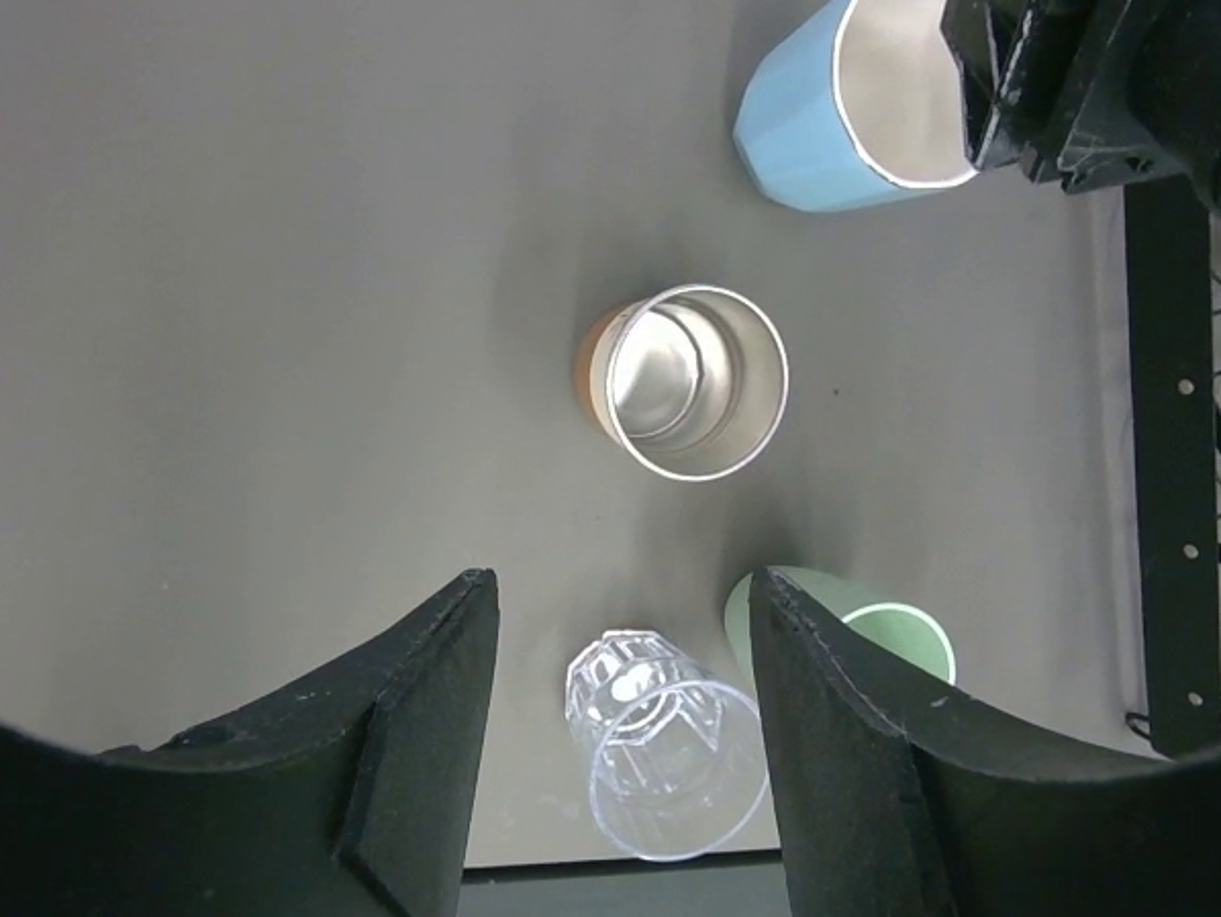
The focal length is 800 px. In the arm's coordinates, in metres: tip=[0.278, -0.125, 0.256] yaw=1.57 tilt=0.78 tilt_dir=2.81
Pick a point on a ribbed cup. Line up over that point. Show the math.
Ribbed cup: pixel (668, 752)
Where the gripper would land: (469, 459)
Error right in the picture ≈ 0.099 m
Error up in the picture ≈ -0.160 m
Picture right, in the arm's axes = (cos(yaw), sin(yaw)) = (cos(1.57), sin(1.57)) = (0.001, 1.000)
Picture up, in the arm's axes = (-sin(yaw), cos(yaw)) = (-1.000, 0.001)
Move = error right * picture right + error up * picture up = 0.099 * (0.001, 1.000) + (-0.160) * (-1.000, 0.001) = (0.160, 0.099) m
Target = tip + move = (0.278, -0.125) + (0.160, 0.099) = (0.438, -0.026) m
Distance to move = sqrt(0.160^2 + 0.099^2) = 0.188 m
Lined up before the move (within 0.02 m)? 0.188 >= 0.02, so no
